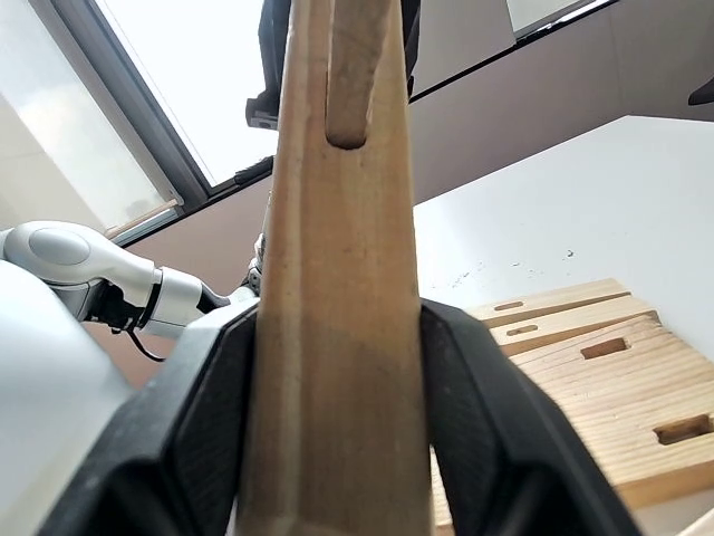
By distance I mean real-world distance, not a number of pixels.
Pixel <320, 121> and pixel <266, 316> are 6.0 centimetres apart.
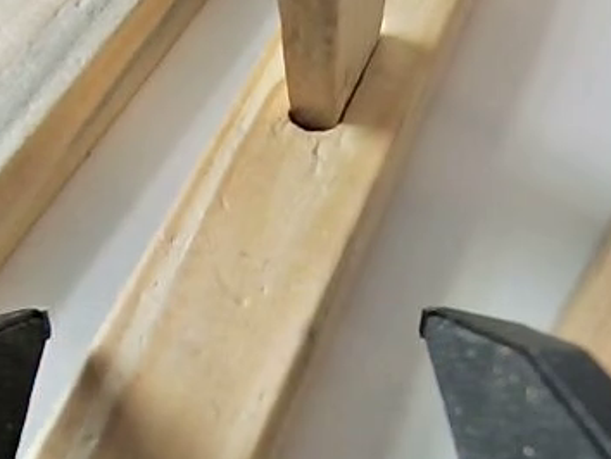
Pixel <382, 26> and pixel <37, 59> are 8.0 centimetres apart.
